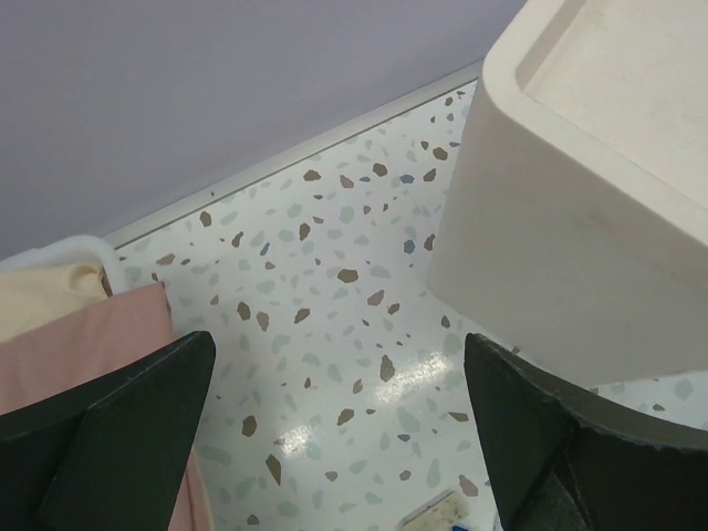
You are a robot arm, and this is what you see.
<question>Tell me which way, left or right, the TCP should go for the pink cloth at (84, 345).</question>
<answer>left</answer>
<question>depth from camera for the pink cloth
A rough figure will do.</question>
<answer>roughly 0.32 meters</answer>
